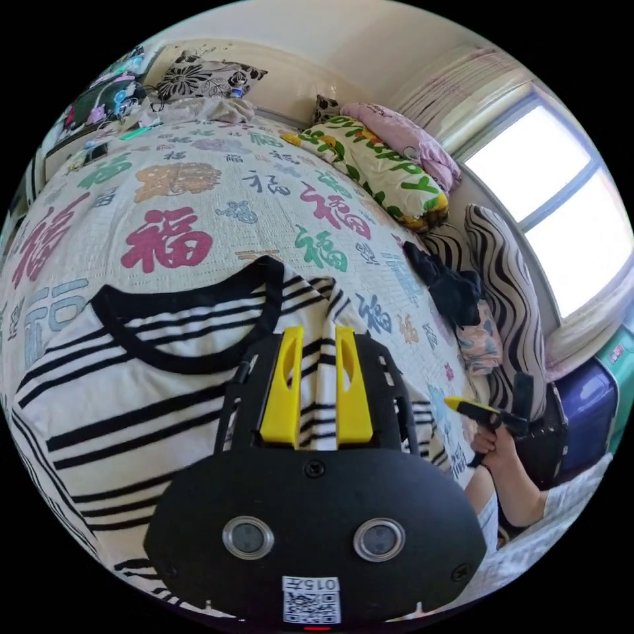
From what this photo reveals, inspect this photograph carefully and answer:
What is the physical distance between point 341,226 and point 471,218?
0.885 metres

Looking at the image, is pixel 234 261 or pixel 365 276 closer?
pixel 234 261

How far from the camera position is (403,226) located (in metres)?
0.850

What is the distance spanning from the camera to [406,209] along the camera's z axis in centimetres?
73.3

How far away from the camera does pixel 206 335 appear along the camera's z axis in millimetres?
186

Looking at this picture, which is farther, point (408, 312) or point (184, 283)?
point (408, 312)

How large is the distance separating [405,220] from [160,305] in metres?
1.018

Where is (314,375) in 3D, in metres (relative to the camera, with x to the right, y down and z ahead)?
(-0.007, 0.064, 0.226)

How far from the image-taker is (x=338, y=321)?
26.9cm

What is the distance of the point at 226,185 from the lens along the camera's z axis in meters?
0.305

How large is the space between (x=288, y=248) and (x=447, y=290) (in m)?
0.589

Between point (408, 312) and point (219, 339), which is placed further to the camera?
point (408, 312)

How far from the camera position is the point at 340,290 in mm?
269

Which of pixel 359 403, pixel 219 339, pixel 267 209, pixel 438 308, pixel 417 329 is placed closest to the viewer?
pixel 359 403

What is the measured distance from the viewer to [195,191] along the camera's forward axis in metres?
0.257

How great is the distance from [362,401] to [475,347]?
73.2 cm

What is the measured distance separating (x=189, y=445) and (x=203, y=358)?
3.61 inches

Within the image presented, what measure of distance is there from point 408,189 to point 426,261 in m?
0.446

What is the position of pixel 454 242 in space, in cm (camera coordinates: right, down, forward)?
(76.0, -45.9, 82.9)

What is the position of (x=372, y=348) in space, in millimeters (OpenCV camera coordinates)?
(29, 14, 100)

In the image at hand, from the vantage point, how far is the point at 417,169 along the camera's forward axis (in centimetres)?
70.4

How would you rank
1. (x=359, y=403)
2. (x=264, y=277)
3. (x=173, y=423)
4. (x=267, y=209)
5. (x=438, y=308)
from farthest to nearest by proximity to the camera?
1. (x=438, y=308)
2. (x=267, y=209)
3. (x=264, y=277)
4. (x=173, y=423)
5. (x=359, y=403)

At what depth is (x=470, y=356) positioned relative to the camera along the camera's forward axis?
0.553 m
